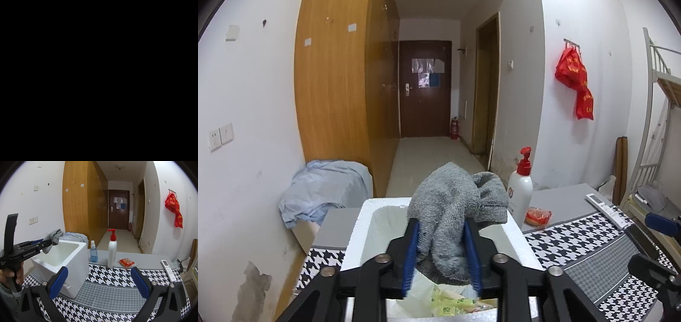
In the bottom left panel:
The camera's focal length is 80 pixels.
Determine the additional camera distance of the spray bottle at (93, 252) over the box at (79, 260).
The spray bottle at (93, 252) is farther by 159 millimetres.
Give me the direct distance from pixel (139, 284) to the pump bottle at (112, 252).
266 millimetres
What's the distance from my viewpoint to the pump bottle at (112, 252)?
It's about 341 millimetres away.
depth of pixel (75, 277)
It's about 225 millimetres away.
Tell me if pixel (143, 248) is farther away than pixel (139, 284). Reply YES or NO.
YES
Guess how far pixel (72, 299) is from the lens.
I'd estimate 221 millimetres.
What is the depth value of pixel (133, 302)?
It's roughly 202 millimetres from the lens.
